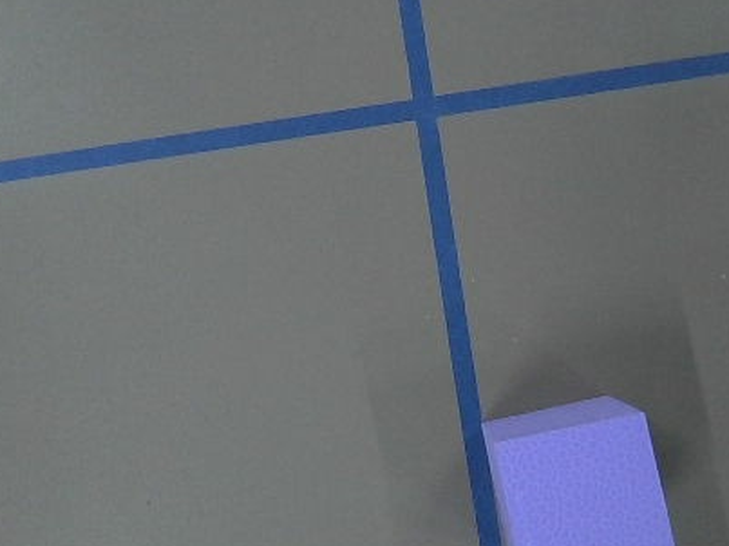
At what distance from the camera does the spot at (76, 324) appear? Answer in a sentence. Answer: The z-distance from the camera to the spot at (76, 324) is 40 centimeters.
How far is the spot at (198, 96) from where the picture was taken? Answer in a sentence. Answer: The spot at (198, 96) sits 41 centimeters from the camera.
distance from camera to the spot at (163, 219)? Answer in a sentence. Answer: The camera is separated from the spot at (163, 219) by 40 centimeters.
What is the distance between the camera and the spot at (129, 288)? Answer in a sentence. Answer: Measured from the camera, the spot at (129, 288) is 40 centimeters away.
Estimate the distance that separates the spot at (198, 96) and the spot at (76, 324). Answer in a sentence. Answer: Taking depth into account, the spot at (198, 96) and the spot at (76, 324) are 12 centimeters apart.
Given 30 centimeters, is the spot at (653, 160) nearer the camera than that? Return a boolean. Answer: false
